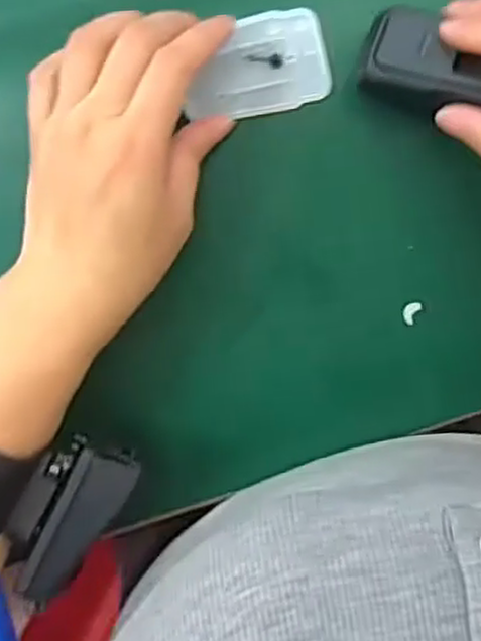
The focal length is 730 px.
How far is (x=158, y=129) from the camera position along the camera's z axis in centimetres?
27.8

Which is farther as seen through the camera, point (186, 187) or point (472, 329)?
point (472, 329)

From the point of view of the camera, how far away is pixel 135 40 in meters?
0.278

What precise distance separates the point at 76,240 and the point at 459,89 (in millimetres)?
167

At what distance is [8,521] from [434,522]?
0.172 meters

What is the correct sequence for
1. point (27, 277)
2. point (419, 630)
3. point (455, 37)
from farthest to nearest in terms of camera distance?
point (27, 277), point (455, 37), point (419, 630)

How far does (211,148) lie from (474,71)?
0.395 feet

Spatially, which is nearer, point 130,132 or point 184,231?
point 130,132

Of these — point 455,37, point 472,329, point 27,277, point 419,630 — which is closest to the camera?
point 419,630

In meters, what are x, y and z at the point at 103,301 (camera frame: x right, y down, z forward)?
(-0.054, -0.009, 0.295)

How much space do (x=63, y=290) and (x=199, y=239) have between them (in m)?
0.078

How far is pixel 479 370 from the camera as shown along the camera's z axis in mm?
356

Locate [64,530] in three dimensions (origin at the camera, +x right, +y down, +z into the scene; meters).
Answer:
(-0.071, 0.082, 0.321)

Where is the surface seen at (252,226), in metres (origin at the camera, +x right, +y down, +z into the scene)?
(0.006, -0.046, 0.344)

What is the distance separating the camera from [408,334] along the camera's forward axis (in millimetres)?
356

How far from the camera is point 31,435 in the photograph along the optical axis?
0.993ft

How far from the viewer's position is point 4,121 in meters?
0.345

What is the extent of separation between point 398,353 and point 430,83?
13.3 cm

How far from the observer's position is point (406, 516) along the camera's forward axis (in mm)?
240

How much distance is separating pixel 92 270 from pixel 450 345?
0.176m

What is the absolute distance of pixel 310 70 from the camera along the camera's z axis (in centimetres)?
32.3

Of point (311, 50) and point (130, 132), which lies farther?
point (311, 50)

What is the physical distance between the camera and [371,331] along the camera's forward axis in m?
0.357
